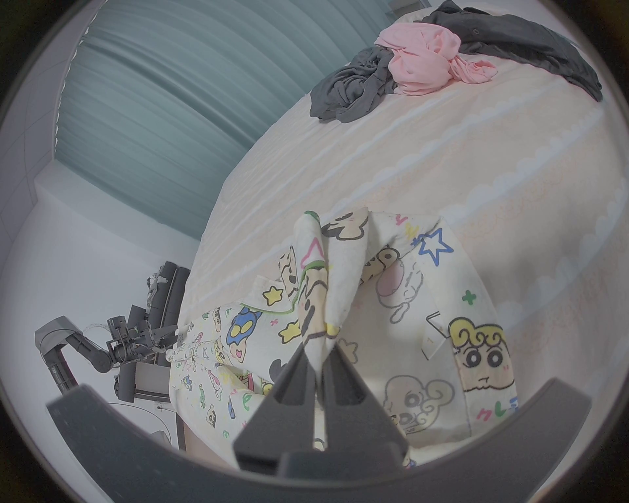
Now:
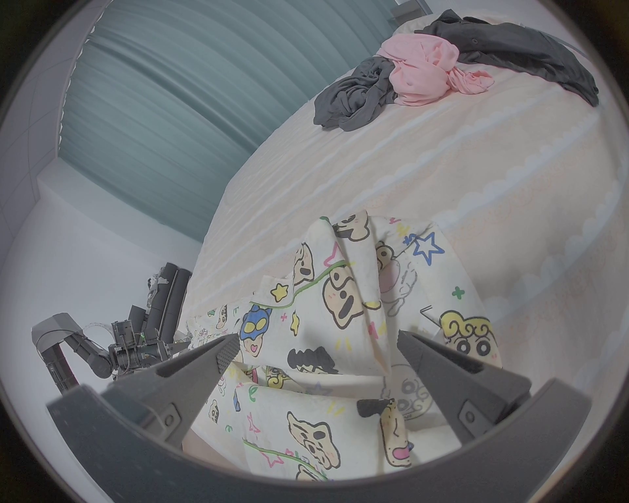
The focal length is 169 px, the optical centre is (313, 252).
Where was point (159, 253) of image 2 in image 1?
[158, 252]
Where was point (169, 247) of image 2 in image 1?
[168, 246]
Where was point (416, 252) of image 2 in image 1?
[422, 251]
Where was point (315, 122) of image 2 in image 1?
[312, 114]
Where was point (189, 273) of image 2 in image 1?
[188, 272]
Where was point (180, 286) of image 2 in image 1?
[180, 285]
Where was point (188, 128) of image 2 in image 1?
[184, 126]
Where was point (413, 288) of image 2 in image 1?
[419, 292]
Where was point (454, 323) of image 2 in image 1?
[464, 332]
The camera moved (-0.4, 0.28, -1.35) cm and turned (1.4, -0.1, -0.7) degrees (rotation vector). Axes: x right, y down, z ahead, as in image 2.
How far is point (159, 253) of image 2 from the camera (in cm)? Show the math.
Same point in image 1: (158, 252)
Lens distortion: too large to triangulate
Depth by eye: about 161.7 cm
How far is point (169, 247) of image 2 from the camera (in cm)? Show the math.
Same point in image 1: (168, 246)
Lens distortion: too large to triangulate
Depth by eye: about 174.2 cm
